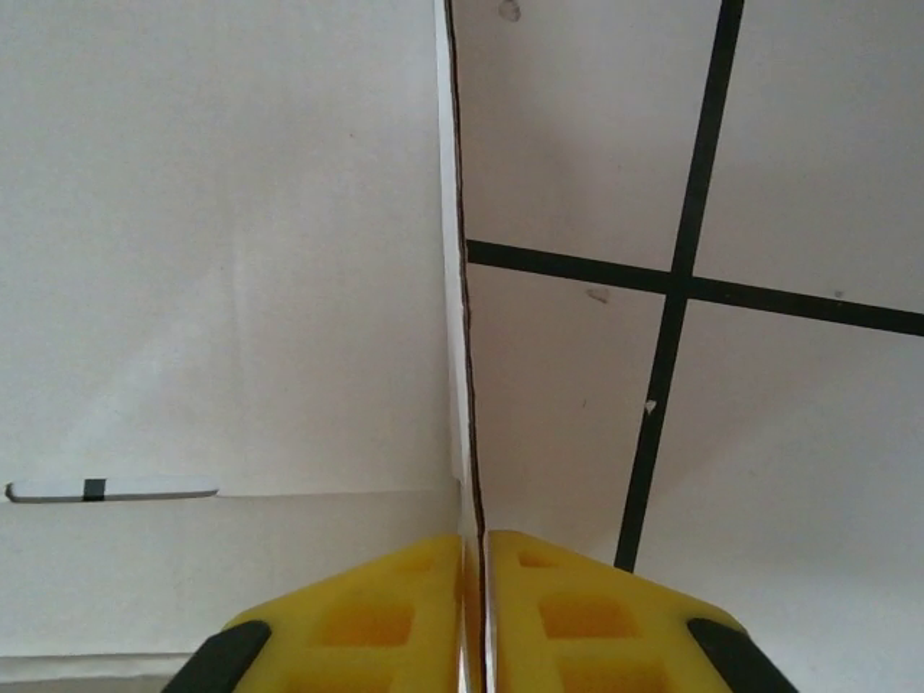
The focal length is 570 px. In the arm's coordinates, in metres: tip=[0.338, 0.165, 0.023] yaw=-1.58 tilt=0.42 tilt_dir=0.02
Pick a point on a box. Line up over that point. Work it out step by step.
Box: at (218, 217)
Where the gripper would land: (474, 538)
Gap right in the image ≈ -0.044 m
Gap up in the image ≈ 0.060 m
Image right, in the arm's axes = (cos(yaw), sin(yaw)) = (cos(-1.58), sin(-1.58)) = (-0.009, -1.000)
Image up, in the arm's axes = (-sin(yaw), cos(yaw)) = (1.000, -0.009)
Move = gap right × image right + gap up × image up = -0.044 × (-0.009, -1.000) + 0.060 × (1.000, -0.009) = (0.060, 0.043) m
Target = tip + move = (0.338, 0.165) + (0.060, 0.043) = (0.398, 0.208) m
Distance to move = √(0.060² + 0.043²) = 0.074 m
Lined up before moving (within 0.02 m)? 0.074 ≥ 0.02, so no
